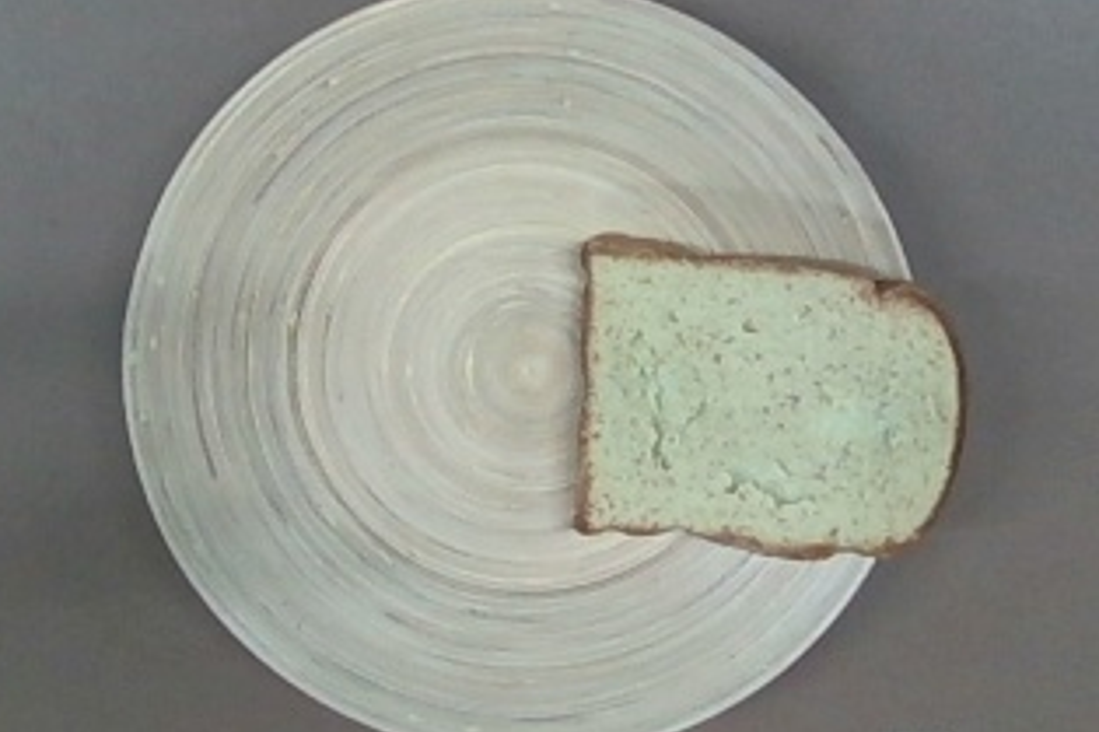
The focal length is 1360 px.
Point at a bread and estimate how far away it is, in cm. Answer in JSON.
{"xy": [771, 401], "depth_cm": 50.2}
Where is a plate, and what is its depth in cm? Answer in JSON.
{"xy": [351, 327], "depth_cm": 54.0}
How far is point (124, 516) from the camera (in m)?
0.570
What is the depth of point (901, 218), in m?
0.538
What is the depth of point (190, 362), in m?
0.525
